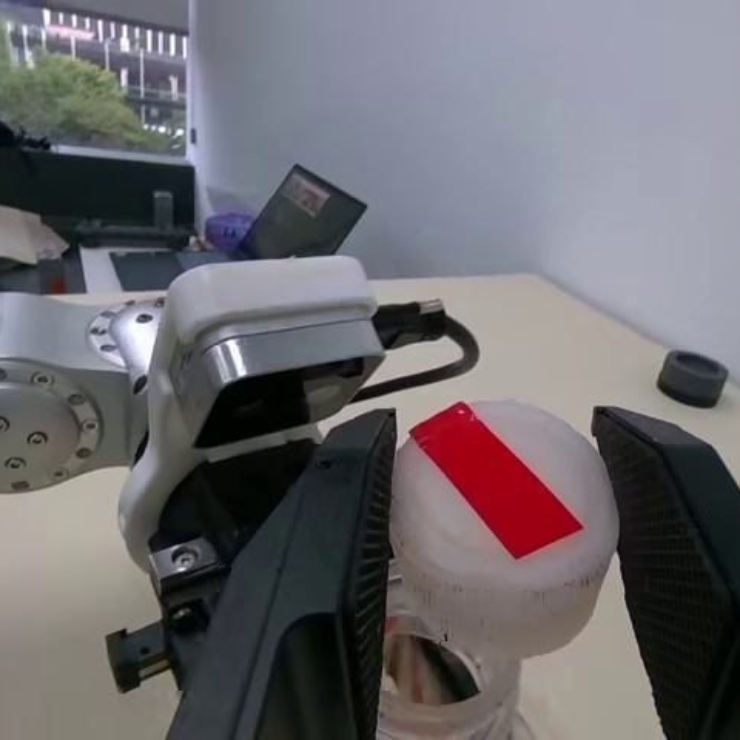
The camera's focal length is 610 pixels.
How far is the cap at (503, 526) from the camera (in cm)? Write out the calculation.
Physical size ≈ 3.8 cm
Edge pixels: (493, 652), (513, 403)
Size in the image = sqrt((513 - 493)^2 + (652 - 403)^2) = 250 px
Distance from the camera = focal length * physical size / size in the image = 610 * 3.8 / 250 = 9.3 cm
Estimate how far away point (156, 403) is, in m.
0.16
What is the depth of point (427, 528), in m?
0.09
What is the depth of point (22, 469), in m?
0.21
